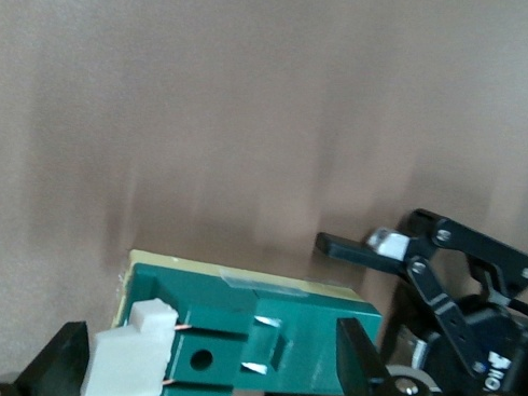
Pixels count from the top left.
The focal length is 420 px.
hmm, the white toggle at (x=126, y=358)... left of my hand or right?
left
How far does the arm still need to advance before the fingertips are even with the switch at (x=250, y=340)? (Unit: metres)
0.009
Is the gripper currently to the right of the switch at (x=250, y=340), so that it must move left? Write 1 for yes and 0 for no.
0
